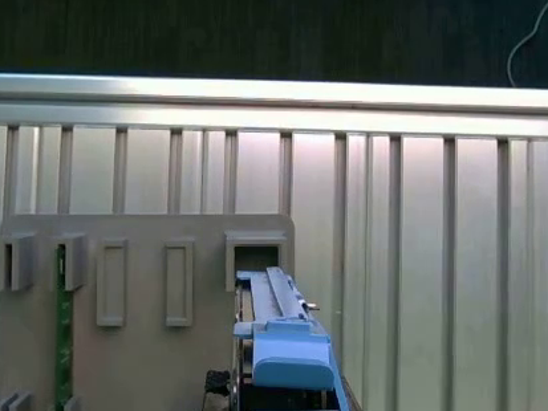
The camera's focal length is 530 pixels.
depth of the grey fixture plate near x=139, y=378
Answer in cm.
~36.7 cm
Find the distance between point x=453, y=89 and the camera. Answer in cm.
~38.6 cm
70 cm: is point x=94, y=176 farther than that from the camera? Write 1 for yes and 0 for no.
0
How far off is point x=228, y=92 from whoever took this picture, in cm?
~37.7 cm
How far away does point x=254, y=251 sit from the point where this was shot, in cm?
~35.2 cm
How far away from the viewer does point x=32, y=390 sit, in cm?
~36.3 cm
